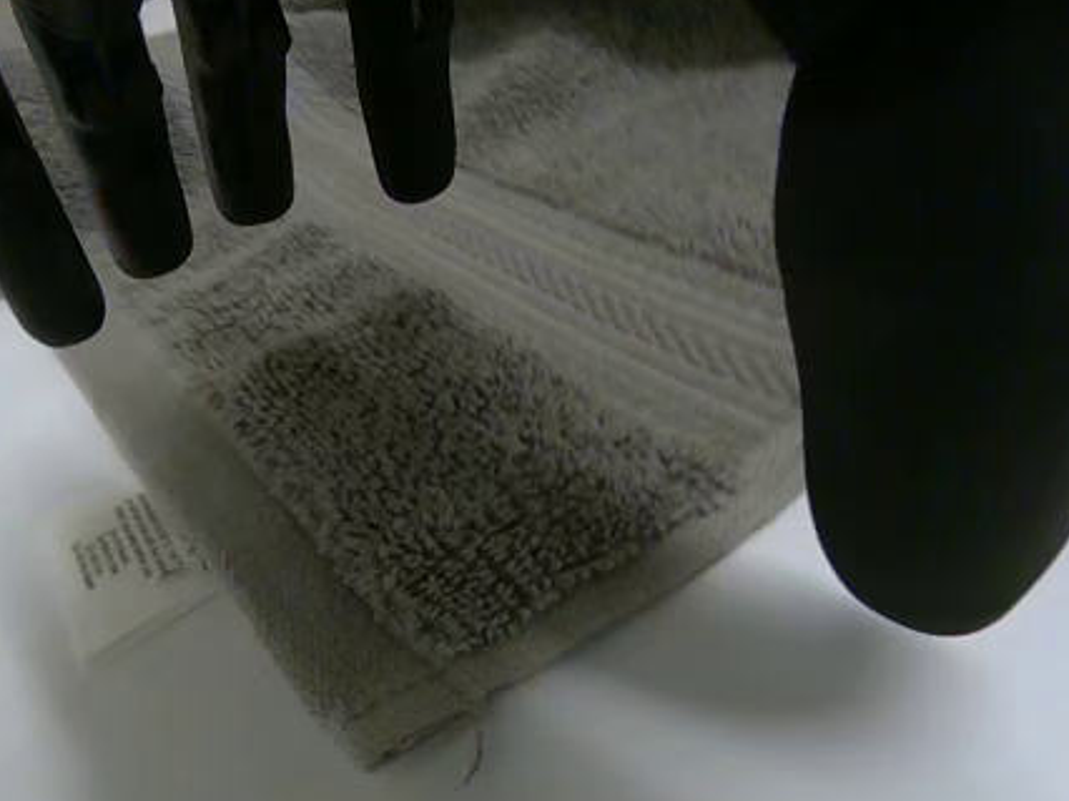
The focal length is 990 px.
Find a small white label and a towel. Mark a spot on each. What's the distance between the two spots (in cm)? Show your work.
Small white label: at (131, 571), depth ≈ 18.4 cm
Towel: at (455, 428), depth ≈ 18.6 cm
Gap in the image plane ≈ 6.6 cm
Depth gap = 18.6 − 18.4 = 0.2 cm
Straight-line distance = √(gap in the image plane² + depth gap²) = √(6.6² + 0.2²) = 6.6 cm
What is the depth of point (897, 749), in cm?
13.2
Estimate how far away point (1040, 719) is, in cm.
13.2
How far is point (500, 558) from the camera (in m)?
0.162
